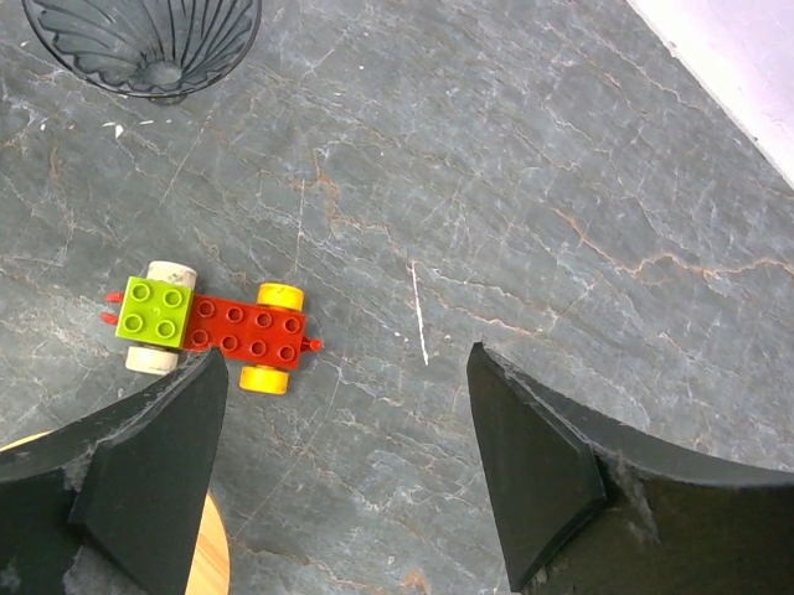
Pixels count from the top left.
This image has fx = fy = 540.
required lateral move for the toy brick car	left
the toy brick car forward offset from the jaw tips along the gripper's pointing direction	84 millimeters
